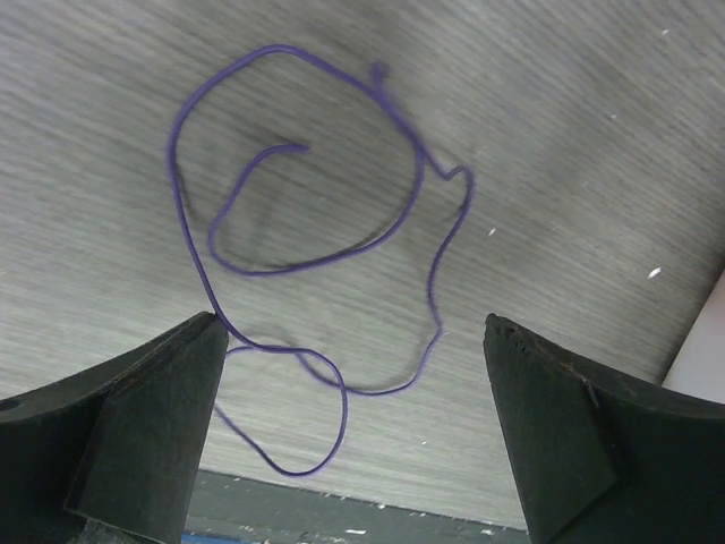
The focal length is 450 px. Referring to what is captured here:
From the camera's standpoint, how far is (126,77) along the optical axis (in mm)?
119

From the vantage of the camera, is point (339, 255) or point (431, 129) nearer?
point (431, 129)

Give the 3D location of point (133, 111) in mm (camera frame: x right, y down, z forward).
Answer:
(-65, -46, 124)

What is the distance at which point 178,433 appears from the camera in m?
0.111

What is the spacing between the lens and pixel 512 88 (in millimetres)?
135

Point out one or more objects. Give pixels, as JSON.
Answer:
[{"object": "thin purple cable", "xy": [318, 227]}]

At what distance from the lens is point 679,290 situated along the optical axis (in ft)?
0.635

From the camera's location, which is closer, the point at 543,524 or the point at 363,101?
the point at 543,524

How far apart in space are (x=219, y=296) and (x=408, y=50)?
0.104m

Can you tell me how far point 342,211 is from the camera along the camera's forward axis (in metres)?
0.150

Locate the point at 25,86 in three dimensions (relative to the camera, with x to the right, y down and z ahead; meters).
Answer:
(-0.090, -0.050, 0.117)

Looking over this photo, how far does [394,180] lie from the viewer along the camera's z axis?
0.481ft

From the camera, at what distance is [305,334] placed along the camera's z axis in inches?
7.00

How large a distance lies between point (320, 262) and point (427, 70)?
0.072 meters

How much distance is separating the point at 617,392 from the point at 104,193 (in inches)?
5.74

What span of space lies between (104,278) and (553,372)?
14.3 centimetres

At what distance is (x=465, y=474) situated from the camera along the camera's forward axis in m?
0.251

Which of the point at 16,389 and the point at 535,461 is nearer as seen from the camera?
the point at 535,461
